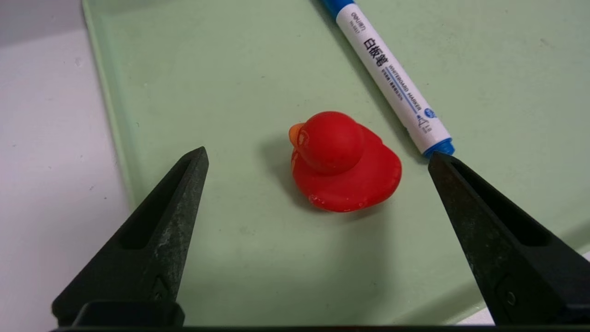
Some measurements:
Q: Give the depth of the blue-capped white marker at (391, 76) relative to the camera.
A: 16.7 cm
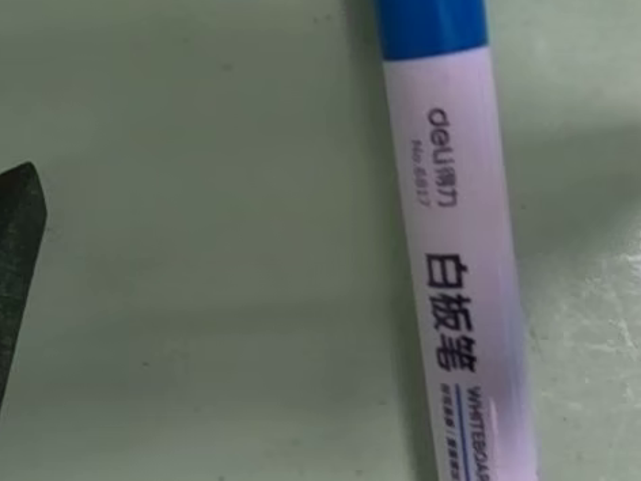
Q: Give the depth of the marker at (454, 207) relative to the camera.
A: 12.7 cm
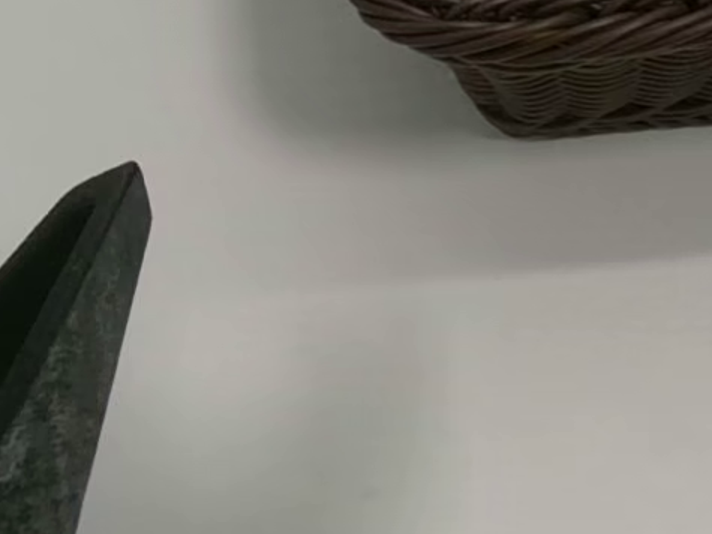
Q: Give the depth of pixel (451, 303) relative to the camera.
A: 30.8 cm
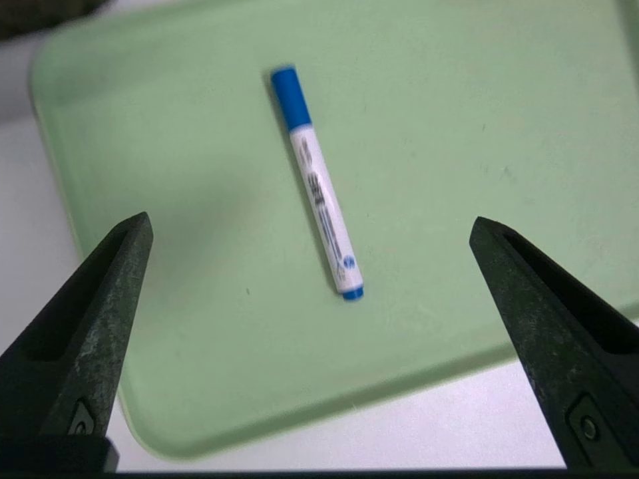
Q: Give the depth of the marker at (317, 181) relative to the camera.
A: 27.2 cm
